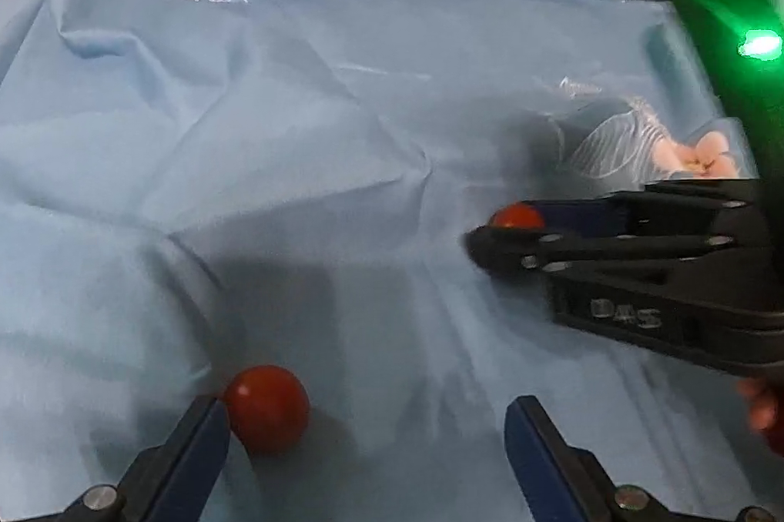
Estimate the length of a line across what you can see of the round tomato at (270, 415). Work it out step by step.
Actual size ~ 2.8 cm
Edge pixels: (255, 366), (282, 452)
Apparent size = sqrt((282 - 255)**2 + (452 - 366)**2) = 90 px
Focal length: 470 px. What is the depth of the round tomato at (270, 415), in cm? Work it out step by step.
Depth = focal length * actual size / apparent size = 470 * 2.8 / 90 = 14.6 cm
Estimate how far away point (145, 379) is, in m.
0.12
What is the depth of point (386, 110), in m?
0.24
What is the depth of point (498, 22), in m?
0.36
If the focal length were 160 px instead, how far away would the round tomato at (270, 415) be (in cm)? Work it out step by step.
Depth = focal length * actual size / apparent size = 160 * 2.8 / 90 = 5.0 cm
